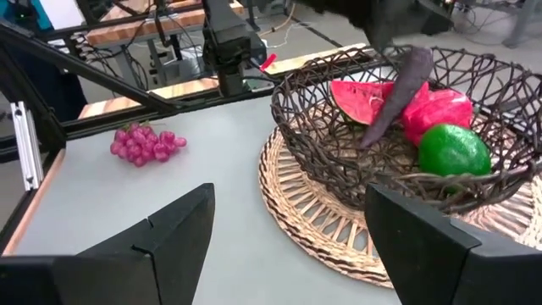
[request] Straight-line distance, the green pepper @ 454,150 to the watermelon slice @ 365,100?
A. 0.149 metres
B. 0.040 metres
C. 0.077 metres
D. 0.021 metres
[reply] A.
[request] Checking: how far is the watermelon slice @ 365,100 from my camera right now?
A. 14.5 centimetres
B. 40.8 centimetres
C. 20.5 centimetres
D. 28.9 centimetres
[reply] B.
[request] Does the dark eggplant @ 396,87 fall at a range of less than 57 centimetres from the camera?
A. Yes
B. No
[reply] A.
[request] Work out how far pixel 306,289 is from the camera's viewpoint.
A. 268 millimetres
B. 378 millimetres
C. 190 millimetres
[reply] A.
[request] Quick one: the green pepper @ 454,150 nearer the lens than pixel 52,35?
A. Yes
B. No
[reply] A.
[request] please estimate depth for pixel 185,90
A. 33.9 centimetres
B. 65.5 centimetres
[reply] B.
